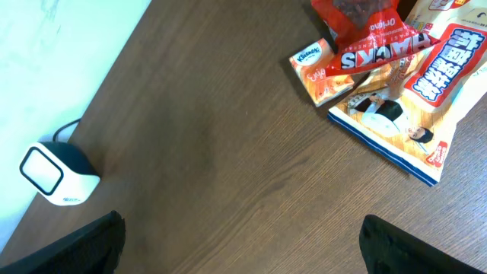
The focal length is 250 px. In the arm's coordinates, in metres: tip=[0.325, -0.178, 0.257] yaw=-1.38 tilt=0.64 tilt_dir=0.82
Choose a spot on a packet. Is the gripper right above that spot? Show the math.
Packet: pixel (310, 61)
Where the gripper would land: (320, 175)
Offset right in the image ~ -0.006 m
Offset up in the image ~ 0.150 m
Image right, in the arm's axes = (cos(yaw), sin(yaw)) = (cos(-1.38), sin(-1.38)) = (0.190, -0.982)
Image up, in the arm's axes = (-sin(yaw), cos(yaw)) = (0.982, 0.190)
Move = offset right * image right + offset up * image up = -0.006 * (0.190, -0.982) + 0.150 * (0.982, 0.190) = (0.146, 0.034) m
Goal = tip + move = (0.325, -0.178) + (0.146, 0.034) = (0.471, -0.144) m
Distance to move = sqrt(0.146**2 + 0.034**2) = 0.150 m
Lined up (within 0.02 m)? 0.150 >= 0.02, so no
